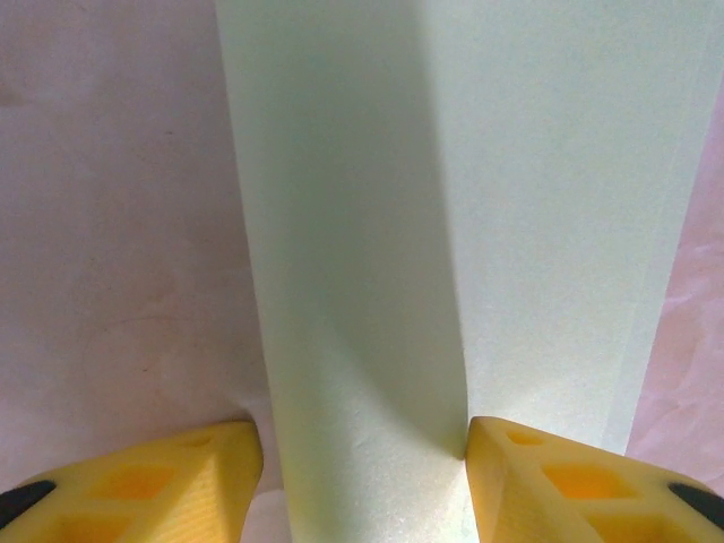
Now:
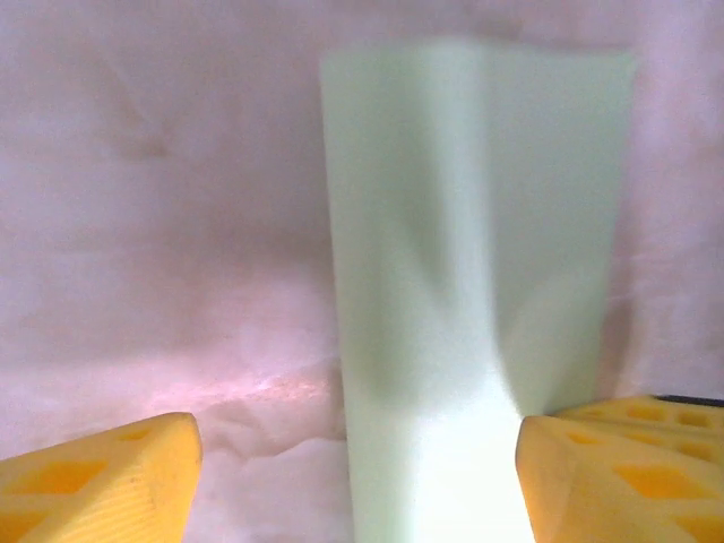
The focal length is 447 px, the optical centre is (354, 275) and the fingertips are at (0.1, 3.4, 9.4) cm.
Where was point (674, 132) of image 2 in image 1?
out of view
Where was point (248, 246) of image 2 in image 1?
[161, 241]
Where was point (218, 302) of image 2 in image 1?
[127, 323]
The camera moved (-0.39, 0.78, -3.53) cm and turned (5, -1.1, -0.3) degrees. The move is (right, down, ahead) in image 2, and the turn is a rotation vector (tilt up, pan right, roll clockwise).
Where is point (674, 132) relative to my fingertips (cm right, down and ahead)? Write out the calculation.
In image 1: out of view, so can't triangulate
Estimated depth ~ 12.4 cm
Right of the camera = (x - centre x) * depth / focal length = (674 - 354) * 12.4 / 447 = 8.9 cm
Down from the camera = (y - centre y) * depth / focal length = (132 - 275) * 12.4 / 447 = -4.0 cm
From the fingertips = (right, down, depth) - fingertips = (8.9, -4.0, 12.4) - (0.1, 3.4, 9.4) = (8.8, -7.4, 3.0) cm
Between the fingers? no
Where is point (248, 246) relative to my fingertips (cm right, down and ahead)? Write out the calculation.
In image 1: (161, 241)
Lens distortion: small
With the camera's turn undone = (161, 241) rotated by (-5, 1.1, 0.3) degrees = (172, 279)
Disparity in x = 172 - 248 = -76 px
Pixels from centre = 172 - 354 = -182 px
Depth = (focal length * move right - pixels from centre * move ahead) / disparity = (447 * (-0.39) - (-182) * (-3.53)) / (-76) = (-174.33 - 642.46) / (-76) = -816.79 / (-76) = 10.7 cm
Right of the camera = (x - centre x) * depth / focal length = (248 - 354) * 10.7 / 447 = -2.5 cm
Down from the camera = (y - centre y) * depth / focal length = (246 - 275) * 10.7 / 447 = -0.7 cm
From the fingertips = (right, down, depth) - fingertips = (-2.5, -0.7, 10.7) - (0.1, 3.4, 9.4) = (-2.6, -4.1, 1.3) cm
Between the fingers? no
